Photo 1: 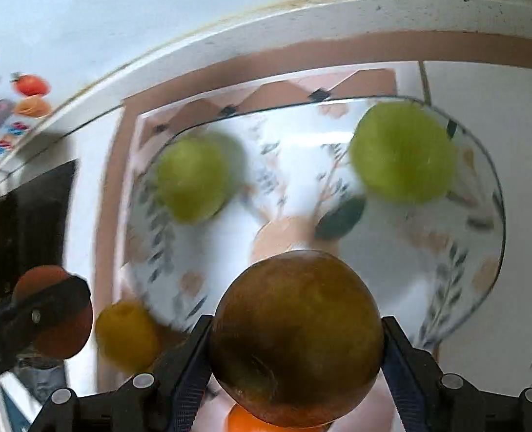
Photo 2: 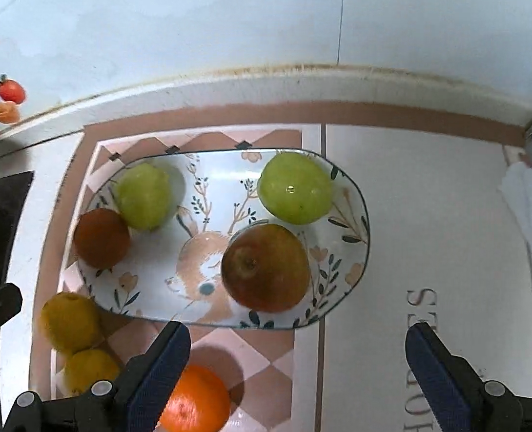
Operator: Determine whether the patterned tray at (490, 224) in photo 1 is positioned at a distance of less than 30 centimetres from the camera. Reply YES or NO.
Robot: YES
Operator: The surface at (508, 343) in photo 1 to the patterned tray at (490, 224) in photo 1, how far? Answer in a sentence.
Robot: Measured in 3D, the distance from the surface at (508, 343) in photo 1 to the patterned tray at (490, 224) in photo 1 is 8.0 centimetres.
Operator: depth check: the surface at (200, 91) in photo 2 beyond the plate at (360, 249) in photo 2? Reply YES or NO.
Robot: YES
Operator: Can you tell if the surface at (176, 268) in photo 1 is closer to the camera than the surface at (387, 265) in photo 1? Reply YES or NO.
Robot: NO
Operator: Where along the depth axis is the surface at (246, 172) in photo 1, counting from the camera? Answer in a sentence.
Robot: Seen from the camera, the surface at (246, 172) in photo 1 lies at a depth of 22.6 centimetres.
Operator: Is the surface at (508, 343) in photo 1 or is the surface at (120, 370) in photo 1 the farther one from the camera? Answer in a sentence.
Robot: Of the surface at (508, 343) in photo 1 and the surface at (120, 370) in photo 1, the one with the larger depth is the surface at (120, 370) in photo 1.
